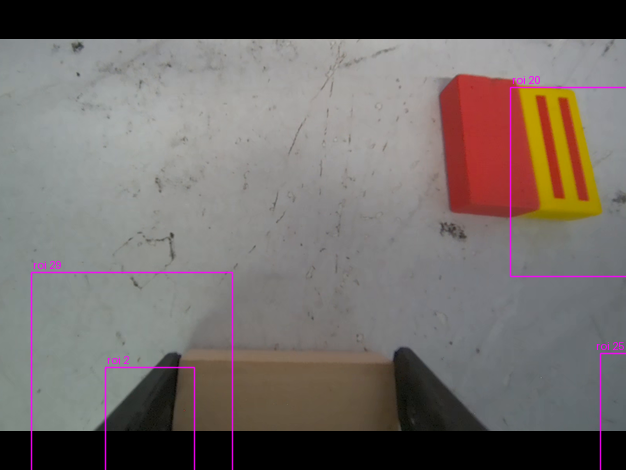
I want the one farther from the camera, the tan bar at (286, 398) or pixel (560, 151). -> pixel (560, 151)
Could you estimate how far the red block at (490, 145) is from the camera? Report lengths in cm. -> 12 cm
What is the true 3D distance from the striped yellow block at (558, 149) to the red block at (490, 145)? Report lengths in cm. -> 3 cm
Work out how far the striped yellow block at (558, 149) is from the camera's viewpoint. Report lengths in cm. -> 13 cm
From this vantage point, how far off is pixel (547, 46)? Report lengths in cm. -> 16 cm
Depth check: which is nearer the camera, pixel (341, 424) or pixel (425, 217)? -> pixel (341, 424)
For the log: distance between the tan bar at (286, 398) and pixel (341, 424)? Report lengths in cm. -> 2 cm
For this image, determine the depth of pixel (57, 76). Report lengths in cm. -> 11 cm
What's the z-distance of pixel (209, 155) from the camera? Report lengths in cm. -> 12 cm
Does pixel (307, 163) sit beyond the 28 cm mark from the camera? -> nope
